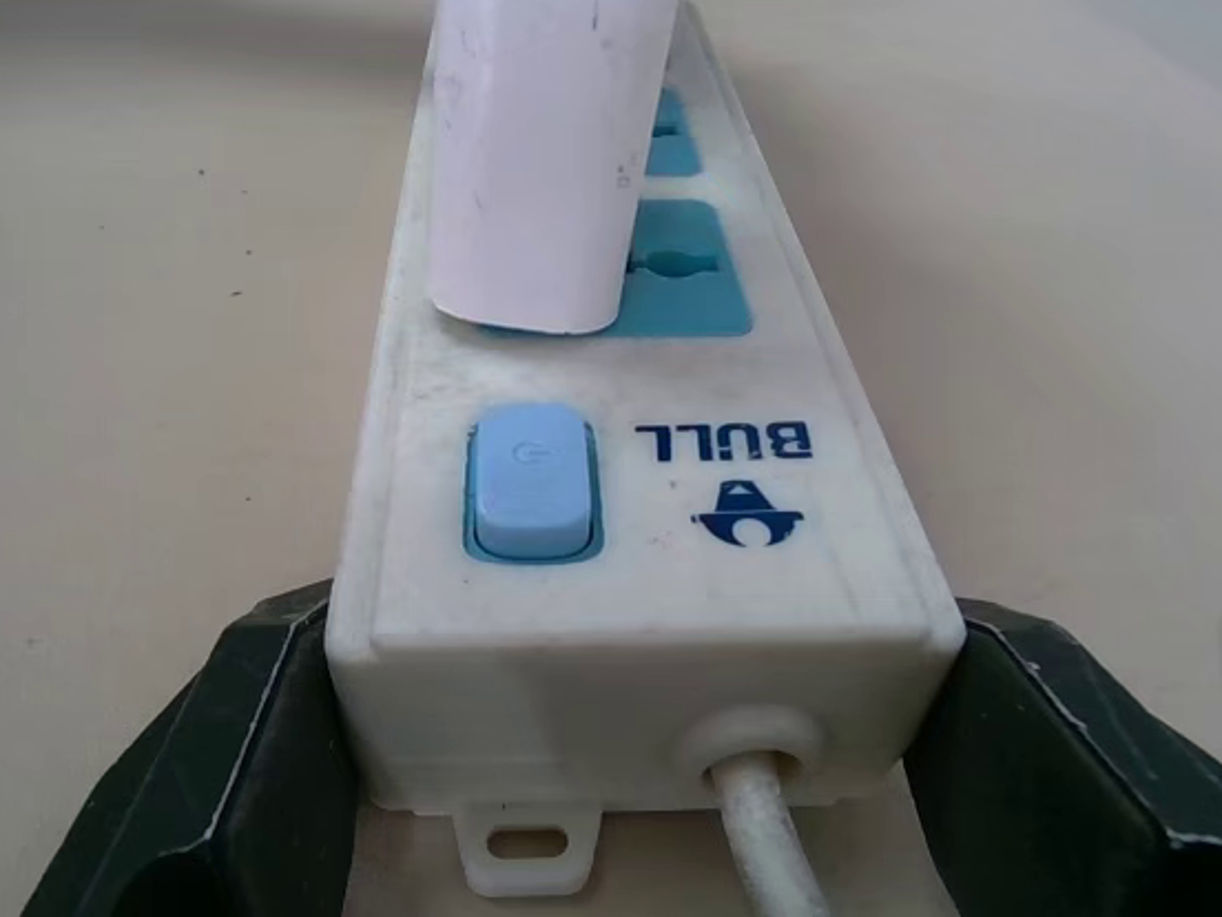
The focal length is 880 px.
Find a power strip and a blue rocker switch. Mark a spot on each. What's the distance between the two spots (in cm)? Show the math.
Power strip: at (640, 561), depth: about 7.9 cm
Blue rocker switch: at (532, 495), depth: about 8.0 cm
Difference in the image plane: about 1.2 cm
Depth difference = 8.0 - 7.9 = 0.1 cm
Total distance = sqrt(difference in the image plane^2 + depth difference^2) = sqrt(1.2^2 + 0.1^2) = 1.2 cm
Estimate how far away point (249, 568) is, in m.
0.12
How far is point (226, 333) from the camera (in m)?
0.15
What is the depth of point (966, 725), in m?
0.08
